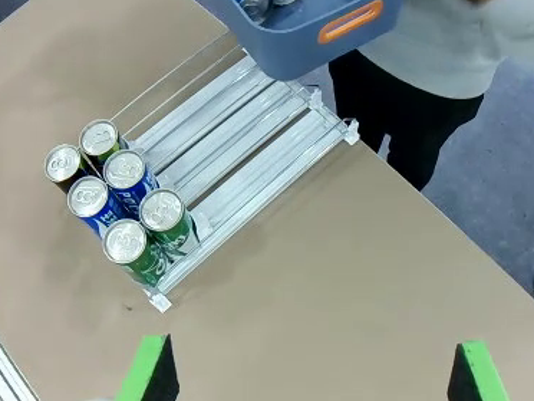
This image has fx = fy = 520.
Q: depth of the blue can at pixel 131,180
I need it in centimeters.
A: 58.0 centimeters
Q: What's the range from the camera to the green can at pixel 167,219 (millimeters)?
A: 567 millimeters
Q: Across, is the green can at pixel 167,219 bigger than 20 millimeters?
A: yep
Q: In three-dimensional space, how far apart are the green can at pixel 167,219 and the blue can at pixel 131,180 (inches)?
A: 2.6 inches
